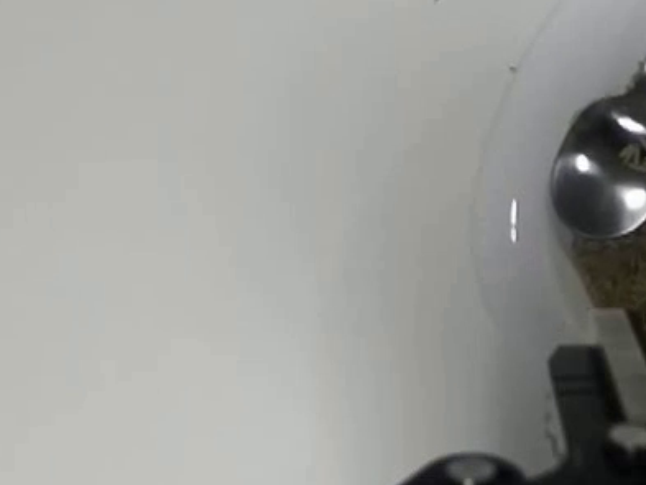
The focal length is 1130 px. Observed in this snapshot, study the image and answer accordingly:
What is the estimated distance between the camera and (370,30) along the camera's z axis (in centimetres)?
45.8

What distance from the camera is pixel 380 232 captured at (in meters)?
0.423

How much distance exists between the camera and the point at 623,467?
0.381 feet

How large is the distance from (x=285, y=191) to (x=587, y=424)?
315 mm

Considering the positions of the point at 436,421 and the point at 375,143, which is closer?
the point at 436,421

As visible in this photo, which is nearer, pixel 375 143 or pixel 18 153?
pixel 375 143

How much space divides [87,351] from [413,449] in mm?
132

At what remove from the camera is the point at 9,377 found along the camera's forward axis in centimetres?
44.1

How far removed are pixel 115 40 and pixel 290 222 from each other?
0.120 meters

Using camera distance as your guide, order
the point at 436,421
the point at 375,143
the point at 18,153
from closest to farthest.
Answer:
the point at 436,421 < the point at 375,143 < the point at 18,153

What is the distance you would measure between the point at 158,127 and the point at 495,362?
171 millimetres

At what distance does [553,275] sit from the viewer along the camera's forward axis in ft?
1.236

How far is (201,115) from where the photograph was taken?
463 millimetres

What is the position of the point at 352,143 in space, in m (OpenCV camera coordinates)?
(0.013, -0.038, 0.440)

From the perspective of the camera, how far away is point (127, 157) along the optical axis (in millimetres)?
465

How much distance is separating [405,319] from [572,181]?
7.8 centimetres

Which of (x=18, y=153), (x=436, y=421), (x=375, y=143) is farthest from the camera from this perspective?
(x=18, y=153)

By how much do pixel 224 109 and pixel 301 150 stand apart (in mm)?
39

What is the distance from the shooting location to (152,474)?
0.411 meters

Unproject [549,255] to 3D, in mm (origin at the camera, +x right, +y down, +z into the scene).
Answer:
(78, 5, 380)

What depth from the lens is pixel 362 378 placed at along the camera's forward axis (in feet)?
1.323

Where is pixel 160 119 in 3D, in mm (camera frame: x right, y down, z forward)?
(-64, -50, 468)
